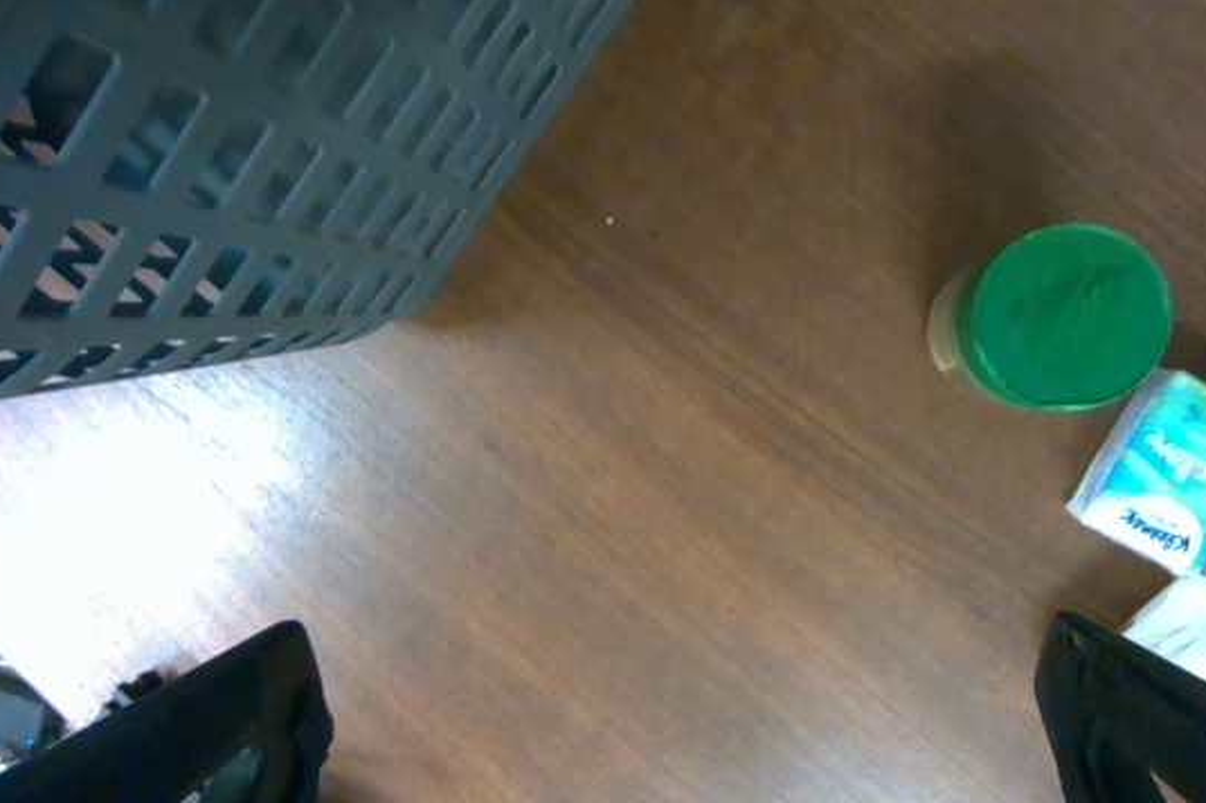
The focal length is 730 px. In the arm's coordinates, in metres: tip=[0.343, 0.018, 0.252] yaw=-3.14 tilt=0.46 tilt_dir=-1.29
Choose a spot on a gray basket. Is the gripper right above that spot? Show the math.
Gray basket: at (244, 151)
Spot straight below the gripper: (755, 459)
Error right in the image ≈ -0.122 m
Error up in the image ≈ 0.093 m
Image right, in the arm's axes = (cos(yaw), sin(yaw)) = (cos(-3.14), sin(-3.14)) = (-1.000, -0.002)
Image up, in the arm's axes = (-sin(yaw), cos(yaw)) = (0.002, -1.000)
Move = error right × image right + error up × image up = -0.122 × (-1.000, -0.002) + 0.093 × (0.002, -1.000) = (0.122, -0.093) m
Target = tip + move = (0.343, 0.018) + (0.122, -0.093) = (0.465, -0.075) m
Distance to move = √(0.122² + (-0.093)²) = 0.153 m
Lined up (within 0.02 m)? 0.153 ≥ 0.02, so no
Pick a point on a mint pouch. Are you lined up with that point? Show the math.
Mint pouch: at (1193, 441)
Spot straight below the gripper: (755, 459)
Error right in the image ≈ 0.180 m
Error up in the image ≈ 0.015 m
Image right, in the arm's axes = (cos(yaw), sin(yaw)) = (cos(-3.14), sin(-3.14)) = (-1.000, -0.002)
Image up, in the arm's axes = (-sin(yaw), cos(yaw)) = (0.002, -1.000)
Move = error right × image right + error up × image up = 0.180 × (-1.000, -0.002) + 0.015 × (0.002, -1.000) = (-0.180, -0.015) m
Target = tip + move = (0.343, 0.018) + (-0.180, -0.015) = (0.163, 0.003) m
Distance to move = √((-0.180)² + (-0.015)²) = 0.181 m
Lined up (within 0.02 m)? 0.181 ≥ 0.02, so no
